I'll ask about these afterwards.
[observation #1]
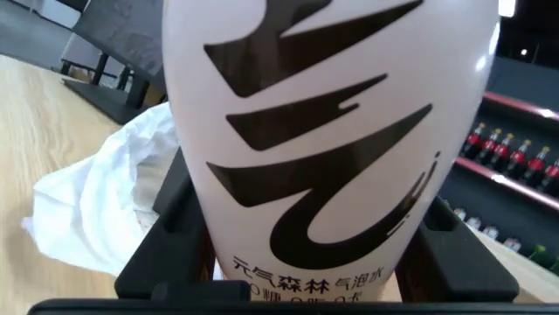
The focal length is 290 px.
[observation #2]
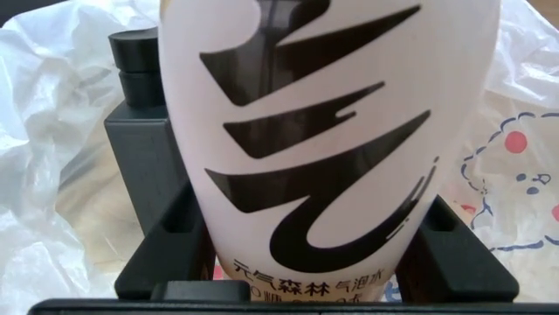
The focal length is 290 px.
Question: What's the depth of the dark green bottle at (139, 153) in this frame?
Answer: Around 157 mm

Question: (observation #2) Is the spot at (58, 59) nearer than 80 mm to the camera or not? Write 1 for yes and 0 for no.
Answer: 0

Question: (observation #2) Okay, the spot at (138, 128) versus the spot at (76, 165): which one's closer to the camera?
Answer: The spot at (138, 128)

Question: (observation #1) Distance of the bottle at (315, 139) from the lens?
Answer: Around 55 mm

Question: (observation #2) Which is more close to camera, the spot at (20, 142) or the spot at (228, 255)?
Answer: The spot at (228, 255)

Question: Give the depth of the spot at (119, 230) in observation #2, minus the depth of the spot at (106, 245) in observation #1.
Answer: -65 mm

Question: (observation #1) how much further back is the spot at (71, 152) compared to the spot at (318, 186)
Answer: Around 385 mm

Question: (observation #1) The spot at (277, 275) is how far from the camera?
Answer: Around 77 mm

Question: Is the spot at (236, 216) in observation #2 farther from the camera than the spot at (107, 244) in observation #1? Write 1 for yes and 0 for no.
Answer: 0

